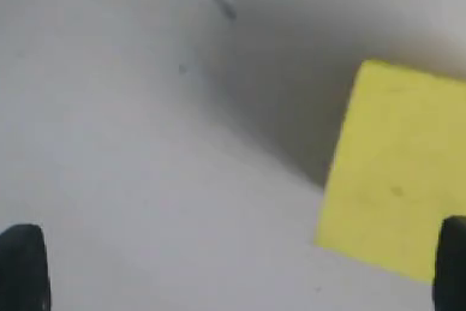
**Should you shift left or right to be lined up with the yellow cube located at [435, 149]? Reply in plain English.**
To center on the yellow cube located at [435, 149], the arm must translate right.

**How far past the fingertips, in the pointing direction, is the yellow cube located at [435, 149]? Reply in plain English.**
In the pointing direction, the distance still to close between the jaws and the yellow cube located at [435, 149] is 0.058 meters.

